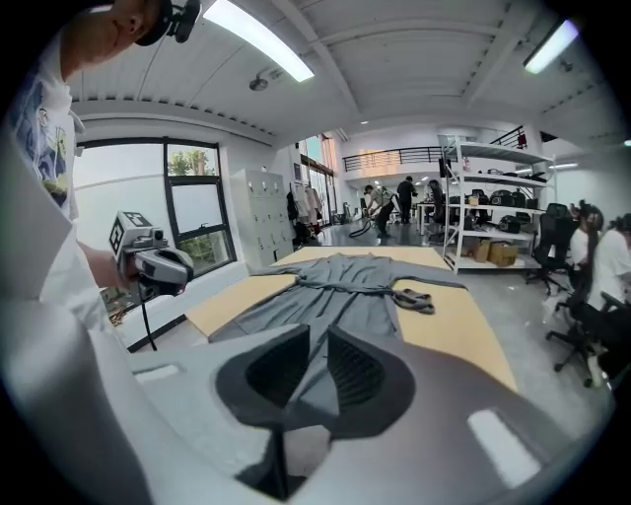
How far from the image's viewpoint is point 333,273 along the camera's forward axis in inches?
26.88

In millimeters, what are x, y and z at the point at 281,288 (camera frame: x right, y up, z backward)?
(-149, -148, -604)

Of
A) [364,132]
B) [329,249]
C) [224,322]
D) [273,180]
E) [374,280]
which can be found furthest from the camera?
[364,132]

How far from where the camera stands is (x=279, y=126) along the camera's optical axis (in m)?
2.461

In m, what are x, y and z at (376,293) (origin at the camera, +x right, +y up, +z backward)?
(0.199, -0.136, -0.474)

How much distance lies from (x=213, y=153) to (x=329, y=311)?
10.341 feet

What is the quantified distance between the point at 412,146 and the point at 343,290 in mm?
8419

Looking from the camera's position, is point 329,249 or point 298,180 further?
point 298,180

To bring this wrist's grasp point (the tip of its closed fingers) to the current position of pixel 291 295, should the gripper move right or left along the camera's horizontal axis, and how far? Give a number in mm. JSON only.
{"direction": "left", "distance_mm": 91}

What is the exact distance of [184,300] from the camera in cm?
157.4

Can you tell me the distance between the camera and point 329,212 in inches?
252.44

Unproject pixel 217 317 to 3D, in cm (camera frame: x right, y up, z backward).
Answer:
(-35.6, -22.8, -44.9)

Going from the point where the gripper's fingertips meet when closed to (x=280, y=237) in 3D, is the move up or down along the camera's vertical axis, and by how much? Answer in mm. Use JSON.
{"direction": "up", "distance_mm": 348}

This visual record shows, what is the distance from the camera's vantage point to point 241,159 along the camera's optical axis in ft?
7.421

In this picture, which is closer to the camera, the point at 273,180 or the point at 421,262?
the point at 421,262

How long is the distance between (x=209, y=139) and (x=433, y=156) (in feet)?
28.275

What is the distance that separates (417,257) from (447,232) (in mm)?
2151

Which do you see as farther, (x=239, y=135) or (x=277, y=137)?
(x=277, y=137)

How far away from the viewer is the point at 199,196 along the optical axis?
1.950m

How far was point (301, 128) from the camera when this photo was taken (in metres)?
2.573

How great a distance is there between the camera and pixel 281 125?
243.0 centimetres

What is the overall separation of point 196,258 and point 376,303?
2.644 metres

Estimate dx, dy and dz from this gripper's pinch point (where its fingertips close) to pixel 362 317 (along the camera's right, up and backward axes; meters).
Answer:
(0.132, -0.124, -0.277)

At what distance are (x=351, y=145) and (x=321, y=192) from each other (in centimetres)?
348.0

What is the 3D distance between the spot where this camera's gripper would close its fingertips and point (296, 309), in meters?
0.380

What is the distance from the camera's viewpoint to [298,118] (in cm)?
227.9

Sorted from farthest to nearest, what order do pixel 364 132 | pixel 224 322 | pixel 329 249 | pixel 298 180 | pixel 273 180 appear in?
pixel 364 132
pixel 298 180
pixel 273 180
pixel 329 249
pixel 224 322
